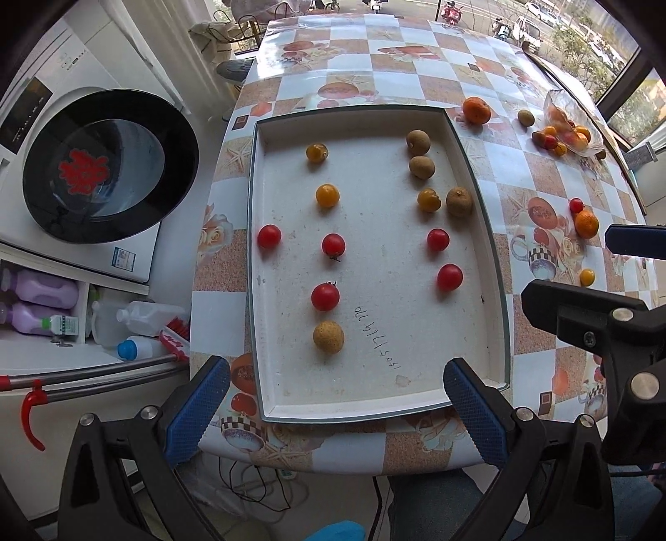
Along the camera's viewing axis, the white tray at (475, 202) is 21 cm out.
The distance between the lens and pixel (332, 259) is 23 cm.
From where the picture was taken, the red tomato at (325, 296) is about 20 cm away.
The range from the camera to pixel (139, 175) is 53 cm.
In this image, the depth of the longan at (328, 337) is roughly 19 cm.
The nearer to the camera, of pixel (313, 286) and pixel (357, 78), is pixel (313, 286).
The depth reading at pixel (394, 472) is 19 cm.
